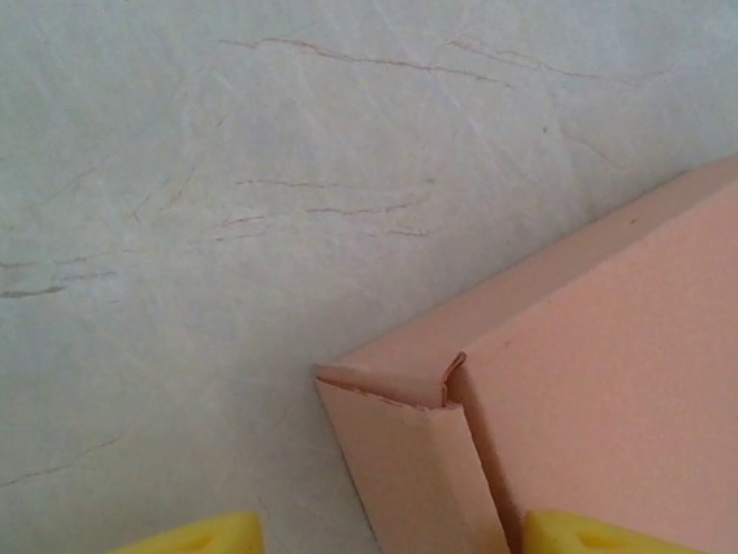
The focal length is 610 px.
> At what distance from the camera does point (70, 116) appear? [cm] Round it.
About 10 centimetres
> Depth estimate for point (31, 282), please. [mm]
About 92 millimetres
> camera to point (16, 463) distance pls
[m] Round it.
About 0.09 metres
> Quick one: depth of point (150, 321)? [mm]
About 101 millimetres
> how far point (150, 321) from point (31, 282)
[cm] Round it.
About 2 centimetres
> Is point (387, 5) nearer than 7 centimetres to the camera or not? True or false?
False
